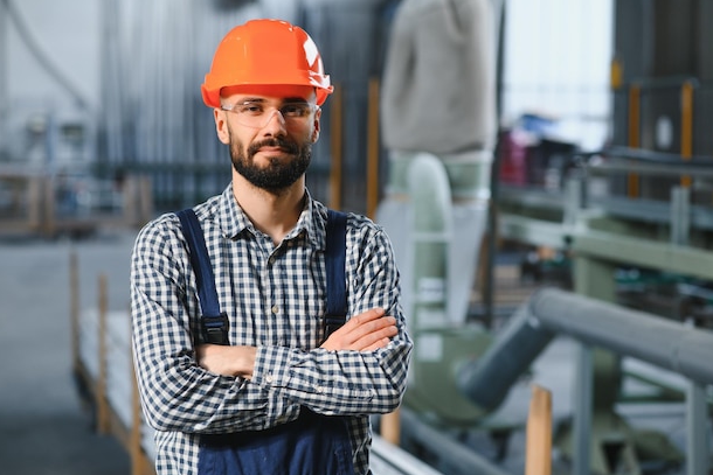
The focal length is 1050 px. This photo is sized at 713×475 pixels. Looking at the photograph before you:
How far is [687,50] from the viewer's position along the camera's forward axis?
32.1 ft

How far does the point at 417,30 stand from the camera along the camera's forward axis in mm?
6158

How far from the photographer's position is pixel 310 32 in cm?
1760

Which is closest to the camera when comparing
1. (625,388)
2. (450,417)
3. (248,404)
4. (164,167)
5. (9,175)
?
(248,404)

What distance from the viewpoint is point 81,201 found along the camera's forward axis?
50.4 ft

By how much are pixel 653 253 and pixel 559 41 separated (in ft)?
35.1

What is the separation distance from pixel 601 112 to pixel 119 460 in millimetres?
11612

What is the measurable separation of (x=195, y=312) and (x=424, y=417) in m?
3.92

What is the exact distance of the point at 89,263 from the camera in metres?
12.2

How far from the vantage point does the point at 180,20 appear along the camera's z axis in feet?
56.2

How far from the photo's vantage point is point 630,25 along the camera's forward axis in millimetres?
10868

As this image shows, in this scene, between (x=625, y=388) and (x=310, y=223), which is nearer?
(x=310, y=223)

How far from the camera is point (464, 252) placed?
591cm

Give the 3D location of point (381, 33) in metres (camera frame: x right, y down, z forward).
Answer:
(0.43, -3.46, 17.77)

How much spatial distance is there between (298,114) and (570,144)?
38.8ft

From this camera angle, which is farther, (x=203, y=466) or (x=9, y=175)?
(x=9, y=175)

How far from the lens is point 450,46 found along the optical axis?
19.4 feet

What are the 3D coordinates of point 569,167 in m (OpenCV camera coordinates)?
(1.48, -0.49, 7.27)

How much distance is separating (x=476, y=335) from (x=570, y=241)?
707 millimetres

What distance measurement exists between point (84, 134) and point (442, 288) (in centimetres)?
1145

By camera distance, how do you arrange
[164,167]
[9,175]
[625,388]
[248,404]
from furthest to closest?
[164,167]
[9,175]
[625,388]
[248,404]

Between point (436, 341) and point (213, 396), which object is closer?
point (213, 396)

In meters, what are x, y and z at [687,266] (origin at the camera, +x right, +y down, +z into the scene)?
(1.45, 0.13, 4.61)
